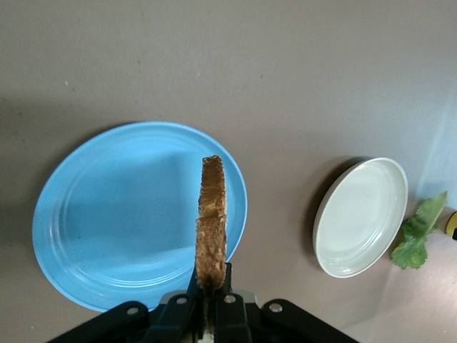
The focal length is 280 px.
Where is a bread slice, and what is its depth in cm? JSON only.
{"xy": [211, 223], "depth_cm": 12.6}
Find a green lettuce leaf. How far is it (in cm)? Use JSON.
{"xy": [410, 254], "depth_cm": 56.0}
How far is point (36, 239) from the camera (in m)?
0.226
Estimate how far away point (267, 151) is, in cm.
34.0
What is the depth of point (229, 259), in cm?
35.4
